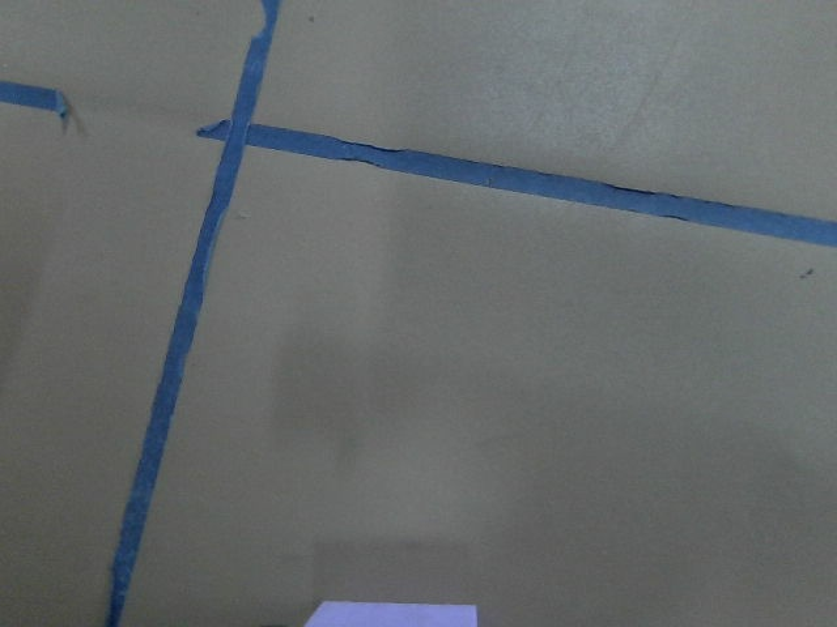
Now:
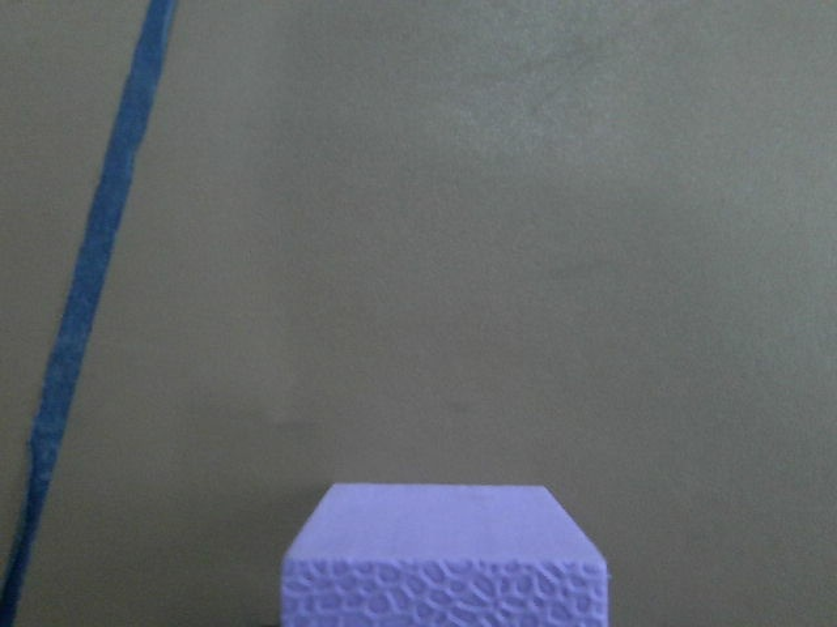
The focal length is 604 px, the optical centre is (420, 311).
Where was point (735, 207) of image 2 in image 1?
[613, 393]
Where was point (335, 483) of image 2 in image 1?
[325, 601]
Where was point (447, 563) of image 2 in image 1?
out of view
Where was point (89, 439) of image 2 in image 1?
[152, 566]
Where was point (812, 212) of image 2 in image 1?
[672, 396]
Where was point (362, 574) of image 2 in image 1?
out of view
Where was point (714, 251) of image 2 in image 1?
[598, 426]
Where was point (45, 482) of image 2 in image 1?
[122, 597]
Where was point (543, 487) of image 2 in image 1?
[474, 607]
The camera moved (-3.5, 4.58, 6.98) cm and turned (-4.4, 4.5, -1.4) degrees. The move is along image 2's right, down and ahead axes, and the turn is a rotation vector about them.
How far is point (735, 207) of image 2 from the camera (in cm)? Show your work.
In image 1: (613, 393)
Lens distortion: small
Corrected for the turn = (613, 393) rotated by (4.4, -4.5, 1.4) degrees = (559, 349)
Shift in x = 559 - 735 = -176 px
Pixels from centre = 559 - 420 = 139 px
Depth = (focal length * move right - pixels from centre * move ahead) / shift = (604 * (-3.5) - 139 * 6.98) / (-176) = (-2114 - 970.22) / (-176) = -3084.22 / (-176) = 17.5 cm
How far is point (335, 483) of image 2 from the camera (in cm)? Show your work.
In image 1: (325, 601)
Lens distortion: small
Corrected for the turn = (325, 601) rotated by (4.4, -4.5, 1.4) degrees = (273, 547)
Shift in y = 547 - 483 = 64 px
Pixels from centre = 547 - 311 = 236 px
Depth = (focal length * move down - pixels from centre * move ahead) / shift = (604 * 4.58 - 236 * 6.98) / 64 = (2766.32 - 1647.28) / 64 = 1119.04 / 64 = 17.5 cm
